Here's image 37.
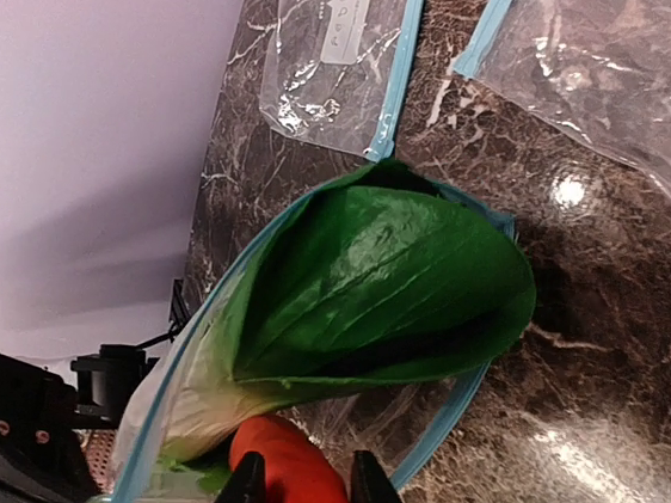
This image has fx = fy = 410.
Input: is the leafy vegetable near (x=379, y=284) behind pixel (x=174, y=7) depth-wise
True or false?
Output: false
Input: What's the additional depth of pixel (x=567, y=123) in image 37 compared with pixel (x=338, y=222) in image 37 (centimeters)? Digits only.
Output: 2.5
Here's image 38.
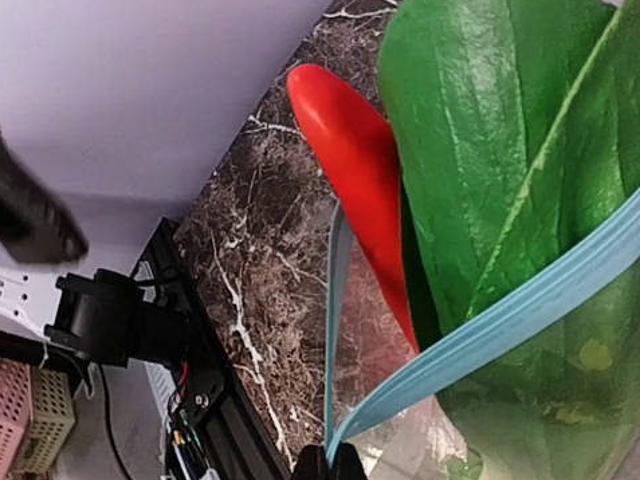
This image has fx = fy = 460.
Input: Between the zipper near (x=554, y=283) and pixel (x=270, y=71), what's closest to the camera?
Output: zipper near (x=554, y=283)
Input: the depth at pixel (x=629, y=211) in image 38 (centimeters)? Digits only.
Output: 7.1
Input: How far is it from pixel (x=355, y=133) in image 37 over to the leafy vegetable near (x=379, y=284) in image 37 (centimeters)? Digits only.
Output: 15.8
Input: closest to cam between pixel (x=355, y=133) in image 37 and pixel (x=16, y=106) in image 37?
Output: pixel (x=355, y=133) in image 37
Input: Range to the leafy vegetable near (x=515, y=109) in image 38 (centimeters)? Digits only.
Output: 7.2
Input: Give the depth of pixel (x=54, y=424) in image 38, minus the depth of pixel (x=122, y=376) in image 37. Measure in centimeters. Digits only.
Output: 23.2
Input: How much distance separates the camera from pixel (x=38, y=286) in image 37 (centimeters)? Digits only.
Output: 51.8
